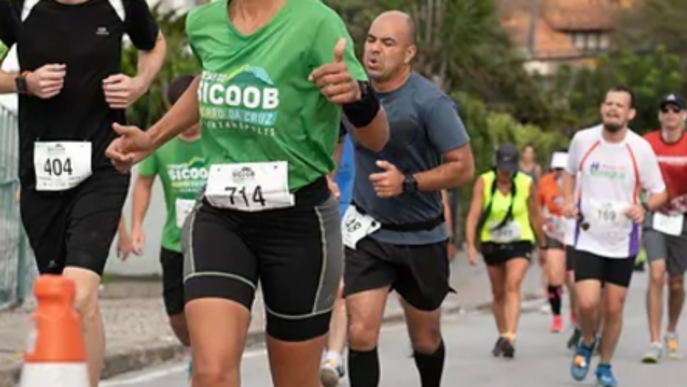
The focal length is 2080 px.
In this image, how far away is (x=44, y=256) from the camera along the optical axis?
347 inches

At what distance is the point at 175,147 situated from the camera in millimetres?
12317

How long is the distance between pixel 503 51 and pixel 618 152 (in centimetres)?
4680

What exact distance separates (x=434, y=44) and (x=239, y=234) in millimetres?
34206

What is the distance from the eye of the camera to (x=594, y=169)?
14.7 meters

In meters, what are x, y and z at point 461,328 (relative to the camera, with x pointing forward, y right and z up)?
(21.70, 1.23, -1.41)

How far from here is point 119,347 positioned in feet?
53.8

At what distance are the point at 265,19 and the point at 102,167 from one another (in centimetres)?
225

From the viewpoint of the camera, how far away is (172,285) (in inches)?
488

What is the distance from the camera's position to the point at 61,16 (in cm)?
877

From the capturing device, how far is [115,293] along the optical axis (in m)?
24.9

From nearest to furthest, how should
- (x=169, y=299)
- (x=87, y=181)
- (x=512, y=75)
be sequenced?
1. (x=87, y=181)
2. (x=169, y=299)
3. (x=512, y=75)

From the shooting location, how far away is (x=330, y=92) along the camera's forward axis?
21.2 feet

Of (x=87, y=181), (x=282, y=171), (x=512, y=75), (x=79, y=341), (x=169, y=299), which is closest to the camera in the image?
(x=79, y=341)

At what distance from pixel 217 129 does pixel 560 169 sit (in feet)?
47.3

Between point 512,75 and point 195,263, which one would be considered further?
point 512,75

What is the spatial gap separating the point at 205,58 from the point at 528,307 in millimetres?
19666

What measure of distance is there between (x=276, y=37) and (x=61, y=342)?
1.79m

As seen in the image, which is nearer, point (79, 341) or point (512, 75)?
point (79, 341)

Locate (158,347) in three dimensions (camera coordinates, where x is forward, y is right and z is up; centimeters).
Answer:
(1665, -148, -124)

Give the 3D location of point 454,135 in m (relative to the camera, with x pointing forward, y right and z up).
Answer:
(9.52, 0.51, 0.27)

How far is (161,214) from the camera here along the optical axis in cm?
2804

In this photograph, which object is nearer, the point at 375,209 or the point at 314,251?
the point at 314,251
